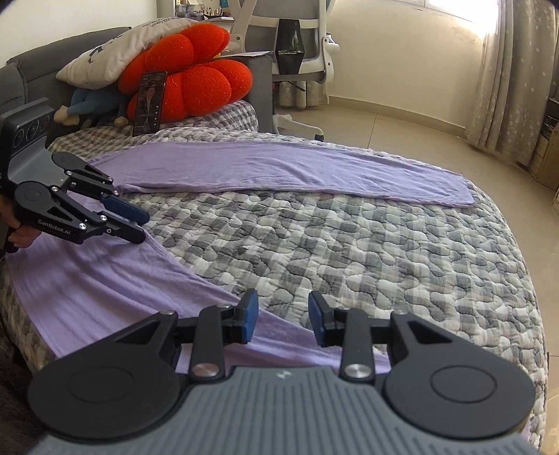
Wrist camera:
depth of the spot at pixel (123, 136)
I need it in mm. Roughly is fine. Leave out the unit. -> 541
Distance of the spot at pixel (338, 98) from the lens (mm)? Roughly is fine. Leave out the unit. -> 1977
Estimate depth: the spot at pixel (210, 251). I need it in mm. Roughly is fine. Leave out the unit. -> 228
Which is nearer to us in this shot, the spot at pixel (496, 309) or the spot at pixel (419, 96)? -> spot at pixel (496, 309)
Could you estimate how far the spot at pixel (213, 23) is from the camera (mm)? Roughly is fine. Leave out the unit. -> 978
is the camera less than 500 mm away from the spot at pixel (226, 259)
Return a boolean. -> true
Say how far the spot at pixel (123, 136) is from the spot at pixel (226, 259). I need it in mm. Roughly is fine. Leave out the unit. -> 548
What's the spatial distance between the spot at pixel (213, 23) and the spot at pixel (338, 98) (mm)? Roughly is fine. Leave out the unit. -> 1300
